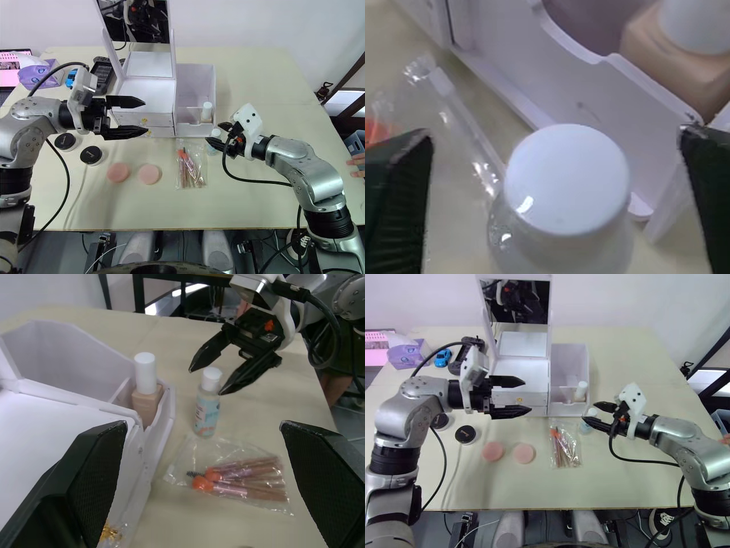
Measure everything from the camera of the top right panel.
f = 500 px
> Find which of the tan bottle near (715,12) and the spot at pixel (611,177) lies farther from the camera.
the tan bottle near (715,12)
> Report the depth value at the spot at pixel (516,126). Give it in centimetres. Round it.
21 centimetres
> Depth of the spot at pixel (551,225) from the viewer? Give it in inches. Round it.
3 inches
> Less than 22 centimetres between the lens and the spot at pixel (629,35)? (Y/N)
Y
